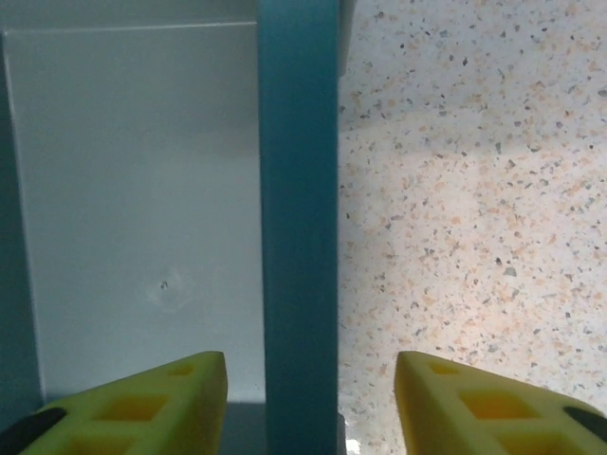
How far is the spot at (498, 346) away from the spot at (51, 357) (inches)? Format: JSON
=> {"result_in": 8.2}
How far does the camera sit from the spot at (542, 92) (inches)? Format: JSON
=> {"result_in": 5.9}
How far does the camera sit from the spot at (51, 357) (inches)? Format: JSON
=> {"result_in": 7.0}
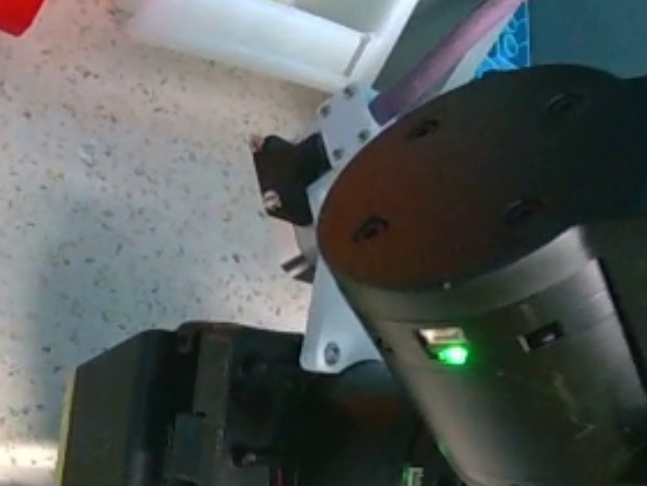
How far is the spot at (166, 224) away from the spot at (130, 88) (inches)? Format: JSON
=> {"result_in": 2.2}
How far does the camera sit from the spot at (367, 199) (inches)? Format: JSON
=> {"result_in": 6.1}
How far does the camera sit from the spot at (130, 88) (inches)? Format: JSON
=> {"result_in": 14.1}
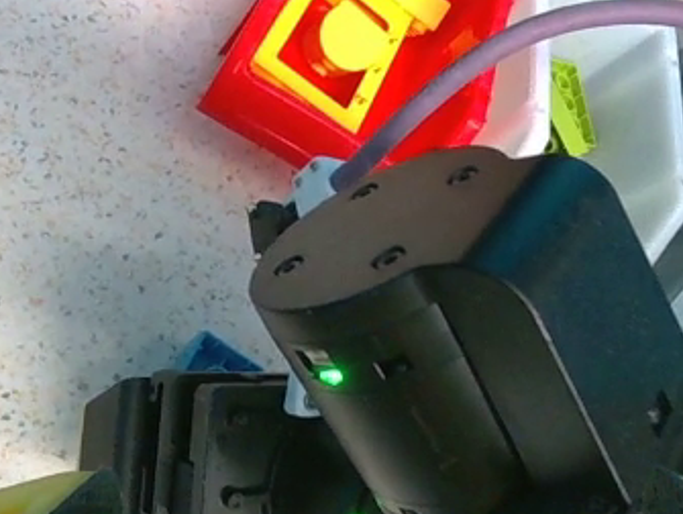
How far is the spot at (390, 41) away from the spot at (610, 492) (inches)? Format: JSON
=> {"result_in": 13.2}
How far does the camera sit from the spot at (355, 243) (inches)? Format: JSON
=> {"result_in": 6.0}
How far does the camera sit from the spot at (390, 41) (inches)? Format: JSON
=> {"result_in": 16.9}
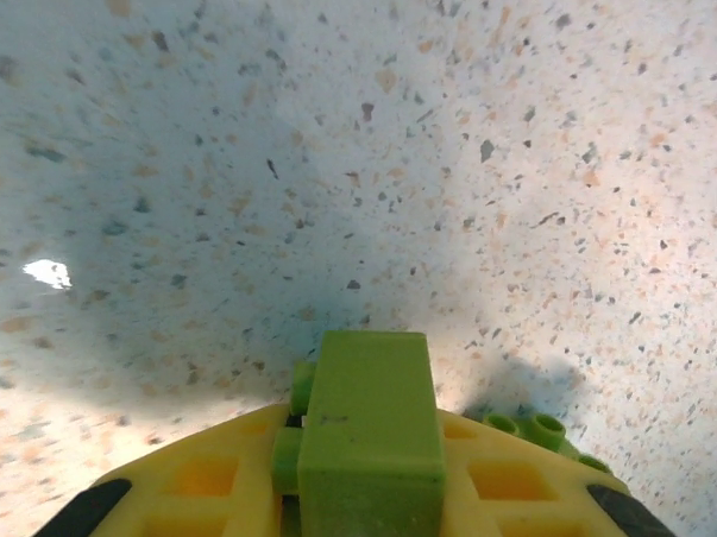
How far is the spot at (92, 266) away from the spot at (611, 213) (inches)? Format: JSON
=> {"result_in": 4.6}
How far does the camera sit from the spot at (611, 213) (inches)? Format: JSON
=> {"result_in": 4.5}
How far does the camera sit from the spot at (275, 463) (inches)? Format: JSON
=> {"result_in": 2.6}
